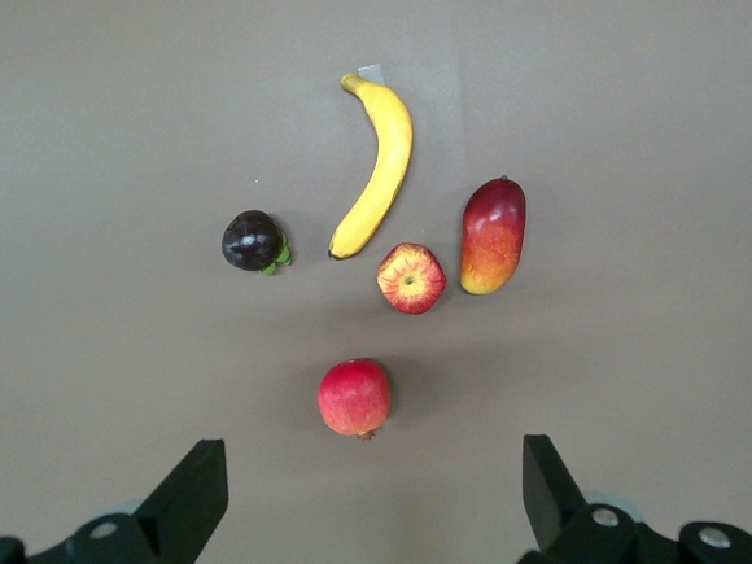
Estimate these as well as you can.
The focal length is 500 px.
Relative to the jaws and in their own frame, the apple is 1 cm to the right, 1 cm up and 33 cm forward.
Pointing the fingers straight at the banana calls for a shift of 2 cm to the left and 12 cm up.
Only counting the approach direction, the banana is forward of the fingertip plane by 36 cm.
